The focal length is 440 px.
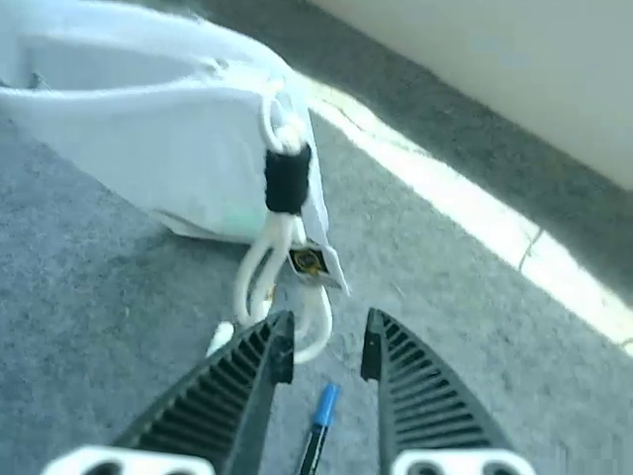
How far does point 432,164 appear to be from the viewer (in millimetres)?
403

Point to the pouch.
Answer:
(149, 130)

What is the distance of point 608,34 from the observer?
0.340 meters

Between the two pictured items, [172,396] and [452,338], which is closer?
[172,396]

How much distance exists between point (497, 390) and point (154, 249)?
0.855 ft

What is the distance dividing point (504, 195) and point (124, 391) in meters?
0.329

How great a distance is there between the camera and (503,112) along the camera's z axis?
0.447 meters

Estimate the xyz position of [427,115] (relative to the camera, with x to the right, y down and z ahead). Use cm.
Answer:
(9.9, -12.1, 44.1)

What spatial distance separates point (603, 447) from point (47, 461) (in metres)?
0.333

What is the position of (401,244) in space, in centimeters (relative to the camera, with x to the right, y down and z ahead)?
(5.8, 0.6, 35.2)

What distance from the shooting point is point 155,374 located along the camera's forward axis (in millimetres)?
286

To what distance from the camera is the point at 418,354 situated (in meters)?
0.107

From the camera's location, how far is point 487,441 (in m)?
0.080

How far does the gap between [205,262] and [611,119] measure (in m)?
0.354

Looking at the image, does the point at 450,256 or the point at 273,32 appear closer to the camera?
the point at 450,256

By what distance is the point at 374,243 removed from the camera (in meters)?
0.350

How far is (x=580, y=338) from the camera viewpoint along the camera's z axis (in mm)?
316

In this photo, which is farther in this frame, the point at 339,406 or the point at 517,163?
the point at 517,163
